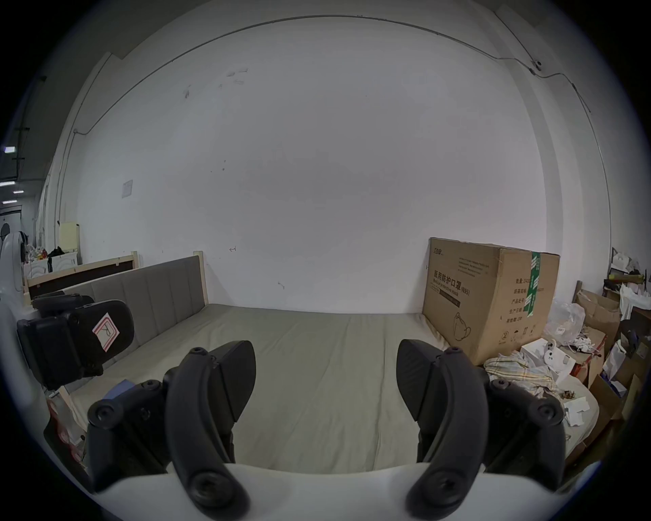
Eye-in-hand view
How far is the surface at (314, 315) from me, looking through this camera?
Roughly 44 inches from the viewpoint.
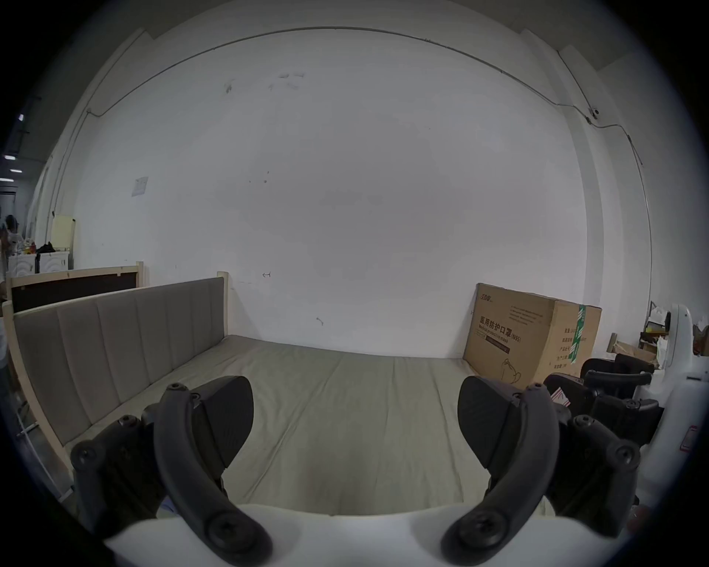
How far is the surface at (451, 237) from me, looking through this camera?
Roughly 44 inches from the viewpoint.
